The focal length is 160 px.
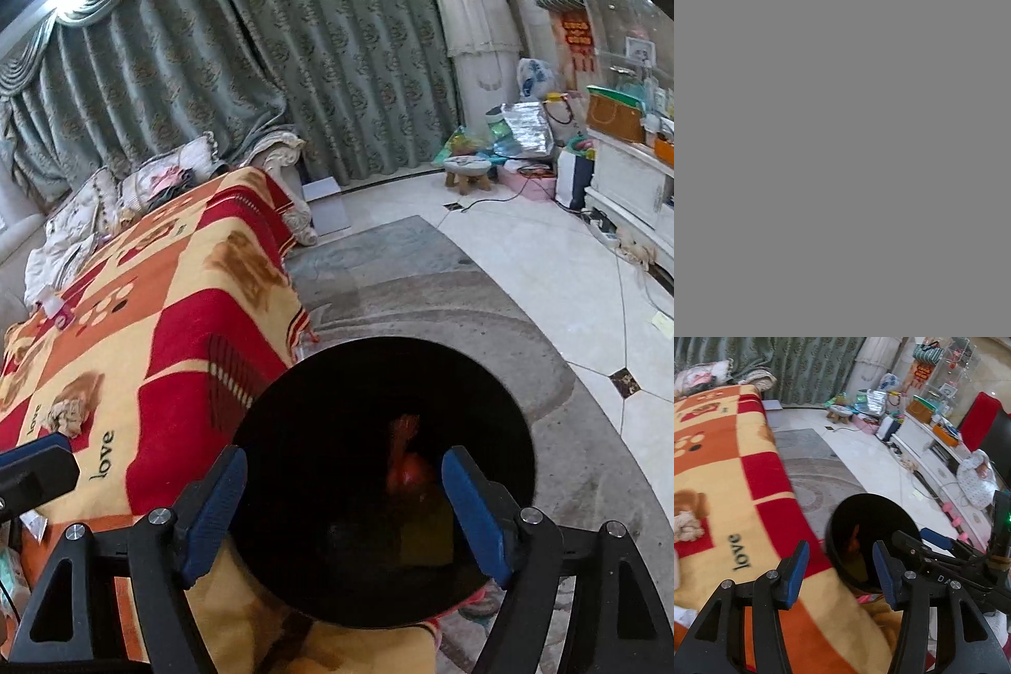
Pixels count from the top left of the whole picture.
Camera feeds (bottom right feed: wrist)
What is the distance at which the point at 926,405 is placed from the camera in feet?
3.946

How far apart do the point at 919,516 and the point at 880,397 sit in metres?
1.466

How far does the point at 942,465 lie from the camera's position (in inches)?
49.50

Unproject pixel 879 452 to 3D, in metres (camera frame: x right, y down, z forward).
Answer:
(0.368, -0.538, 1.527)

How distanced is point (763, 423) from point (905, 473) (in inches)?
53.20

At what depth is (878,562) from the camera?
4.03 inches

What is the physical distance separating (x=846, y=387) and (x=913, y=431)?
1.224 metres

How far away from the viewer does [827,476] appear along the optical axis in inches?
41.40

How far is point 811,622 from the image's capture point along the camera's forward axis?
14.8 centimetres

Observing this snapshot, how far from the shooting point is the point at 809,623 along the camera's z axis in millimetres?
147

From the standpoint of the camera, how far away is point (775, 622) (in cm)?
4.7

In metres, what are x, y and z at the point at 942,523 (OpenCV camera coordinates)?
(0.855, 0.157, 1.176)

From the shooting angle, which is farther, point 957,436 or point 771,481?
point 957,436

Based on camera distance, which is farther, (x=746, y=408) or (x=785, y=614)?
(x=746, y=408)

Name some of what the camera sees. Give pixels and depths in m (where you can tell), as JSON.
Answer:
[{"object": "black bin", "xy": [868, 539]}, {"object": "blanket", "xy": [721, 482], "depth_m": 0.219}]

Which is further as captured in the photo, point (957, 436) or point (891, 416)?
point (891, 416)

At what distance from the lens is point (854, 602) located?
0.630ft

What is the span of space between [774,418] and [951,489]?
1.735 metres
